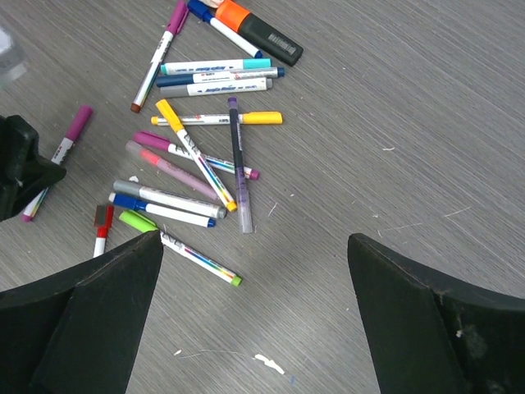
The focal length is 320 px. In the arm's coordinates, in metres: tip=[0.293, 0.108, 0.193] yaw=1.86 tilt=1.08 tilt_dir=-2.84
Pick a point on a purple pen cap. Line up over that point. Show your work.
Purple pen cap: pixel (143, 137)
Where the gripper would land: (262, 254)
Error right in the picture ≈ -0.126 m
Error up in the picture ≈ 0.124 m
Picture right, in the arm's axes = (cos(yaw), sin(yaw)) = (cos(1.86), sin(1.86)) = (-0.285, 0.958)
Picture up, in the arm's axes = (-sin(yaw), cos(yaw)) = (-0.958, -0.285)
Move = error right × picture right + error up × picture up = -0.126 × (-0.285, 0.958) + 0.124 × (-0.958, -0.285) = (-0.083, -0.156) m
Goal = tip + move = (0.293, 0.108) + (-0.083, -0.156) = (0.210, -0.048) m
Length of the move = √((-0.083)² + (-0.156)²) = 0.177 m
Lined up before moving (within 0.02 m)? 0.177 ≥ 0.02, so no
